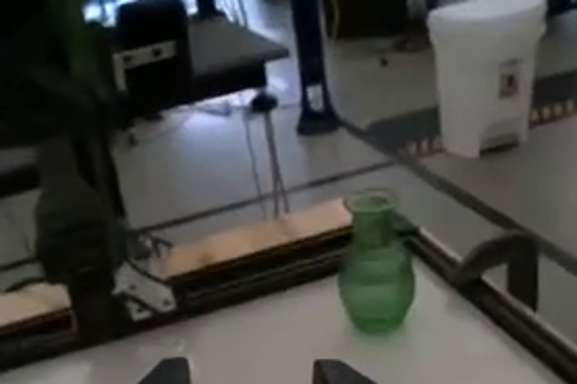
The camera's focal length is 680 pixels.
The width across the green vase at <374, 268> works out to 65 millimetres.
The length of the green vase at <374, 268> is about 138 millimetres.
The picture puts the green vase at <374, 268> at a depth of 633 millimetres.
